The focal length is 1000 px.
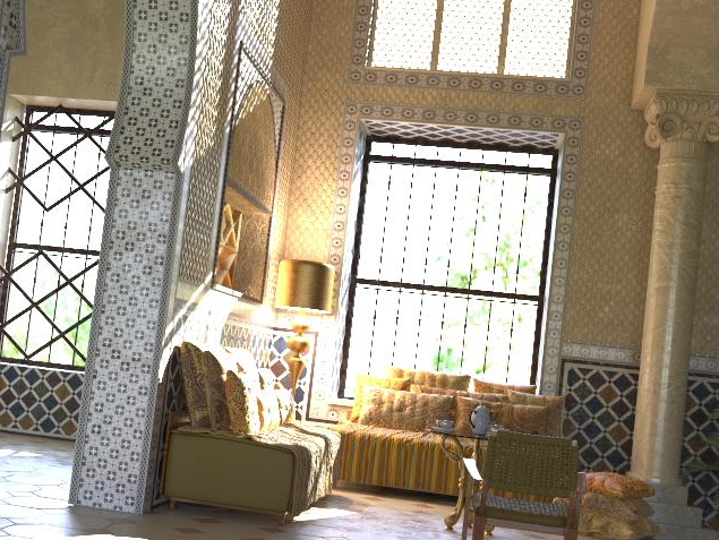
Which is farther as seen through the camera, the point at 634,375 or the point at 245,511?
the point at 634,375

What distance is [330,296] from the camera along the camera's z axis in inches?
513

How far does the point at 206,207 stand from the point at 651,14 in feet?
20.4

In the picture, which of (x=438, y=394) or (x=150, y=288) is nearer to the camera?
(x=150, y=288)

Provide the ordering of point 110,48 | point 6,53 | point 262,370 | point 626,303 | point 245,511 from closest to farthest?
point 6,53
point 245,511
point 262,370
point 626,303
point 110,48

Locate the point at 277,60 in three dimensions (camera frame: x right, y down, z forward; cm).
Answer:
(-102, -262, 1257)

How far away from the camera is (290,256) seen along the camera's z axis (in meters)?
14.0

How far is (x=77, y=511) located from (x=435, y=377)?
5.91 meters

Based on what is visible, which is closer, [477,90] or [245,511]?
[245,511]

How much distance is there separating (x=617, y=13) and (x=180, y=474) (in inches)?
345

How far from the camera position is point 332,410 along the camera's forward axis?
540 inches

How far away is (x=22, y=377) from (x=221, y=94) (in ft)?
20.8

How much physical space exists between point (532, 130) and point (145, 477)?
7.54 metres

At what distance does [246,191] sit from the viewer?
37.9ft

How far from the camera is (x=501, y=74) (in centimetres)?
1392

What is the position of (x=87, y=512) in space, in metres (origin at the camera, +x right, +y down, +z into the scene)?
(-2.39, 2.13, 8.65)

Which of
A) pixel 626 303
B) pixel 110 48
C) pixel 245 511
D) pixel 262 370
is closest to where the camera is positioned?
pixel 245 511

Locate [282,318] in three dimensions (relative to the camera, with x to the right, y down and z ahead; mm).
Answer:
(-1078, 681, 13942)

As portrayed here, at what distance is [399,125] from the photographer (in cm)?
1425

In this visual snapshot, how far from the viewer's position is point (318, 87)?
14235 mm

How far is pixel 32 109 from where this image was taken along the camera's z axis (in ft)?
50.4

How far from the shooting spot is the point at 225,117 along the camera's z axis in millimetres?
10436

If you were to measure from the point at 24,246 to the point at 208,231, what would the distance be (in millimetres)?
6091
